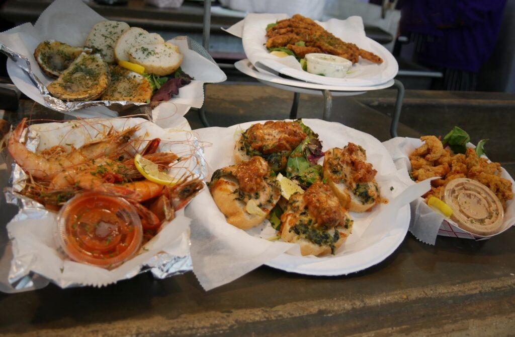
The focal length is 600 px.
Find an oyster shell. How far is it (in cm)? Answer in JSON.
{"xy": [82, 79], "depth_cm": 77.4}
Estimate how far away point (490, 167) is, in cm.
77.6
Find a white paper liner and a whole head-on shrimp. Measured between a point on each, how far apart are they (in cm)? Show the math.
White paper liner: pixel (252, 245), depth ≈ 59.1 cm
Whole head-on shrimp: pixel (63, 160), depth ≈ 60.6 cm
Gap in the image plane ≈ 20.8 cm
Depth gap = 60.6 - 59.1 = 1.5 cm
Straight-line distance = sqrt(gap in the image plane^2 + depth gap^2) = sqrt(20.8^2 + 1.5^2) = 20.9 cm
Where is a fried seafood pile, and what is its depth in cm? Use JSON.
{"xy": [314, 40], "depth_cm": 97.2}
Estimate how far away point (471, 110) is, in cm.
122.6
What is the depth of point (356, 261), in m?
0.611
